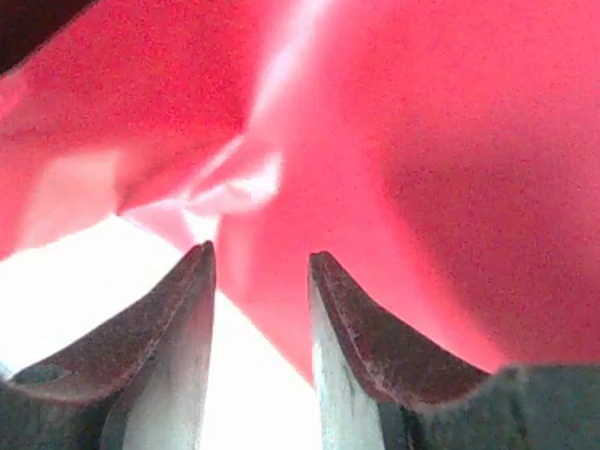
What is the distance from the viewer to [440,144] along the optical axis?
188 millimetres

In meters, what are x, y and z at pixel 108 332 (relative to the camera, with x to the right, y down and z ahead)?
(-0.028, 0.016, 0.093)

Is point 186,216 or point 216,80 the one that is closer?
point 216,80

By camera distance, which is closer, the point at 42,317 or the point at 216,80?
the point at 216,80

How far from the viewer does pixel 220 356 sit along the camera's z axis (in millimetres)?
260

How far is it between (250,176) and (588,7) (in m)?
0.111

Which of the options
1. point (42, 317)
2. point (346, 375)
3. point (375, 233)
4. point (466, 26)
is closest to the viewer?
point (346, 375)

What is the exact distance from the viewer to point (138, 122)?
0.174 m

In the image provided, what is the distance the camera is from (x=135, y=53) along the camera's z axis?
16.3 centimetres

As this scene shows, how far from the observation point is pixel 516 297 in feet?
0.642

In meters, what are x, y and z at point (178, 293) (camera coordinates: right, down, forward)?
(-0.021, 0.012, 0.110)

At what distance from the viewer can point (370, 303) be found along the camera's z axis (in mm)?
109

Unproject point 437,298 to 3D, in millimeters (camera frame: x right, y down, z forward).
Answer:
(44, 23, 205)

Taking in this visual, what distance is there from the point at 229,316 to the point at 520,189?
0.122 meters

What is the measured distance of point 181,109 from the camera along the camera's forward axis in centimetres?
18.3

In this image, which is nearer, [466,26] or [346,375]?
[346,375]

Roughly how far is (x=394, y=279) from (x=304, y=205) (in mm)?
38

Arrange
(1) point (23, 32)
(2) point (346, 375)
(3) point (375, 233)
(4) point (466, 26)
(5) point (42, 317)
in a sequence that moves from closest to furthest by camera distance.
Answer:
1. (2) point (346, 375)
2. (1) point (23, 32)
3. (4) point (466, 26)
4. (3) point (375, 233)
5. (5) point (42, 317)

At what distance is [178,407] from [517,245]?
13.1 cm

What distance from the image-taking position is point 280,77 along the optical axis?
0.191 m

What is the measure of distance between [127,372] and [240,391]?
192 mm

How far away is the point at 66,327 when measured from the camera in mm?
290
